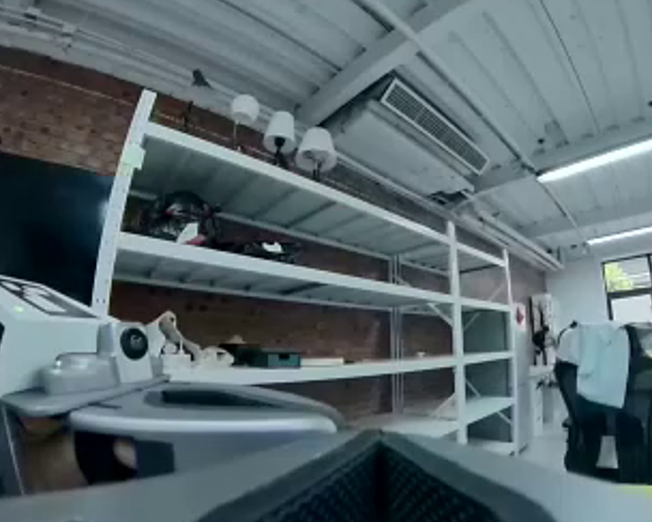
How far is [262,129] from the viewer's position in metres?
2.187

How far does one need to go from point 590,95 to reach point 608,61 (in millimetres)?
356

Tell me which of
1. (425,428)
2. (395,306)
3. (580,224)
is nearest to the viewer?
(425,428)

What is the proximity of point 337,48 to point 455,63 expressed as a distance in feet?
2.522

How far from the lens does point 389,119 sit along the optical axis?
2.061m

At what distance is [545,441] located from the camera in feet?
8.490

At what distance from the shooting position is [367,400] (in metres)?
2.232

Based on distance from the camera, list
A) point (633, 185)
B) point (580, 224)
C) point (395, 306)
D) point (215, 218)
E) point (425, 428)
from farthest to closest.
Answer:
point (580, 224)
point (633, 185)
point (395, 306)
point (425, 428)
point (215, 218)

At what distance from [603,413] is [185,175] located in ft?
7.286

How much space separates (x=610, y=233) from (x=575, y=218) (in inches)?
28.37

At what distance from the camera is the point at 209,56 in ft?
6.343

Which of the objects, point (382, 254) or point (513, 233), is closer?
point (382, 254)

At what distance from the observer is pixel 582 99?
1.863 metres

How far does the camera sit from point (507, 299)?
2.649m

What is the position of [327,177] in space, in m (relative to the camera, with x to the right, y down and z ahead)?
(-0.002, -0.630, 2.429)

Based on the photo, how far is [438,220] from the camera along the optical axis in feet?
10.889

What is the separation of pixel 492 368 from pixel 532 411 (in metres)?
0.797

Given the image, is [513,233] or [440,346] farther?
[513,233]

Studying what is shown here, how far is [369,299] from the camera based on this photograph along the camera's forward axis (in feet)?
6.576

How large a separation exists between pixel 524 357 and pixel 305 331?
87.23 inches

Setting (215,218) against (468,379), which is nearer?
(215,218)

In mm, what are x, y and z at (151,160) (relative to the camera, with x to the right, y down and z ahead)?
(-727, -414, 1279)

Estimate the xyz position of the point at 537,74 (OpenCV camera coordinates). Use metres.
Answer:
(1.387, -1.320, 1.763)
